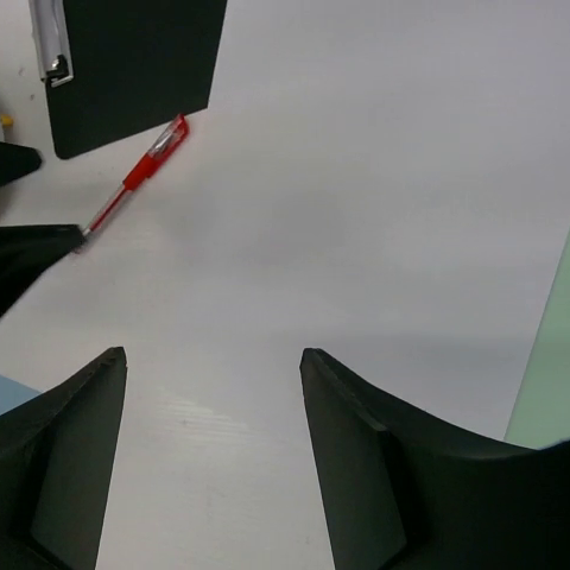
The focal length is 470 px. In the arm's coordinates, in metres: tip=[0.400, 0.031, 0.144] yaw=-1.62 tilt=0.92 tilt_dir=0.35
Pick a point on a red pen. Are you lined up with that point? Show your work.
Red pen: pixel (173, 135)
Where the gripper would land if lowered straight down: (330, 320)
Gap right in the image: about -0.106 m
Gap up in the image: about 0.126 m
Image right, in the arm's axes = (cos(yaw), sin(yaw)) = (cos(-1.62), sin(-1.62)) = (-0.049, -0.999)
Image up, in the arm's axes = (-sin(yaw), cos(yaw)) = (0.999, -0.049)
Move = gap right * image right + gap up * image up = -0.106 * (-0.049, -0.999) + 0.126 * (0.999, -0.049) = (0.131, 0.100) m
Target = tip + move = (0.400, 0.031) + (0.131, 0.100) = (0.531, 0.131) m
Length of the move = sqrt(0.131^2 + 0.100^2) = 0.165 m
Lined up (within 0.02 m)? 0.165 >= 0.02, so no
